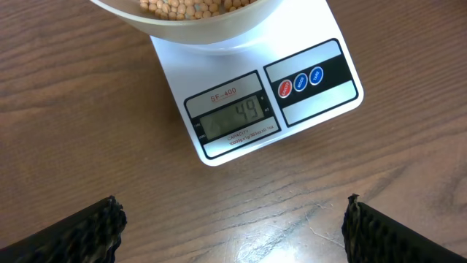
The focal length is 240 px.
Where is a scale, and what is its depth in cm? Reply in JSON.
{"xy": [263, 83], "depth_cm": 19.8}
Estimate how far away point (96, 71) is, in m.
0.225
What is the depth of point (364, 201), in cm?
20.7
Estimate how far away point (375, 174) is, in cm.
20.9
